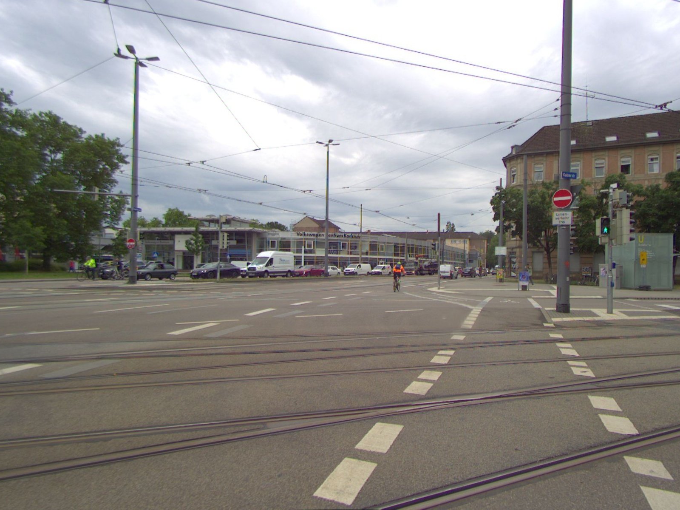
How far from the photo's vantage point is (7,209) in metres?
45.0

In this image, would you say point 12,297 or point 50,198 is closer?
point 12,297

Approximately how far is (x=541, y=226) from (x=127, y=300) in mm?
43026

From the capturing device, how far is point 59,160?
55776 mm

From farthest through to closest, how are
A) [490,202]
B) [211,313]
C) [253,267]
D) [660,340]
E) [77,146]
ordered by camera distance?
[77,146], [490,202], [253,267], [211,313], [660,340]

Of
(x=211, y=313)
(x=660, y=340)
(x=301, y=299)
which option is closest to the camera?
(x=660, y=340)

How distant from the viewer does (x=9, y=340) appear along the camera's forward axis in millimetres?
7348

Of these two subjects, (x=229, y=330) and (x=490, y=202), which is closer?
(x=229, y=330)

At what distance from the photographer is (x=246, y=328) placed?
8.83 metres

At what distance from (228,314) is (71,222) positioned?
167 feet

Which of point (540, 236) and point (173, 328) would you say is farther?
point (540, 236)

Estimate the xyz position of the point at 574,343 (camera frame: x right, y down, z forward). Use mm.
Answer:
(4350, 1574, 7658)

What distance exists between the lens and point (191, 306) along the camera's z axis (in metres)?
12.0

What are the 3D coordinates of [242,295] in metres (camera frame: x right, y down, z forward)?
(-3.99, 1.59, 17.23)

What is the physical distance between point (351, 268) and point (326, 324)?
51282 mm

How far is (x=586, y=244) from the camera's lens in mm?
44294

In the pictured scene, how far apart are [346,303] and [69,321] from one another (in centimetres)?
774

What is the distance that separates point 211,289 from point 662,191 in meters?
40.3

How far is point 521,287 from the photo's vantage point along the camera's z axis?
27.0 meters

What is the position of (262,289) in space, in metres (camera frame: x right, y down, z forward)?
(-3.91, 1.69, 21.15)

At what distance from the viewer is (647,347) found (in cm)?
752

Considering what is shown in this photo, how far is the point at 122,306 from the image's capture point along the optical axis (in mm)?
11989

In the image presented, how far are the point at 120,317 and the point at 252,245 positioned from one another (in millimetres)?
67536
